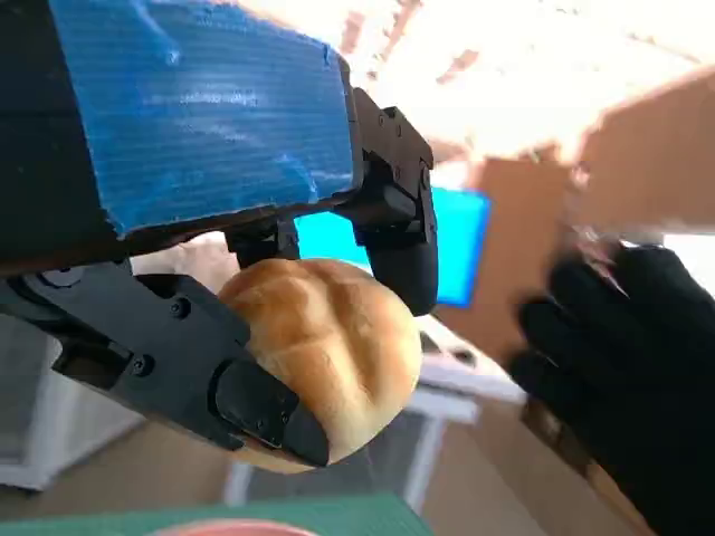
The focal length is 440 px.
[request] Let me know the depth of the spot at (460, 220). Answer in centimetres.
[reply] 124.7cm
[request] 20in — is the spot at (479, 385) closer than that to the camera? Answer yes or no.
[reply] no
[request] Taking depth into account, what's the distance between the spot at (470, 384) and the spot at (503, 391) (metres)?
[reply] 0.083m
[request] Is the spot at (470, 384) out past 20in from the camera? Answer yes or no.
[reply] yes
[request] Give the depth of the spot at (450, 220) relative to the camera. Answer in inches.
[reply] 49.0in
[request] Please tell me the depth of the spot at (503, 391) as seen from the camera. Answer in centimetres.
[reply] 106.0cm
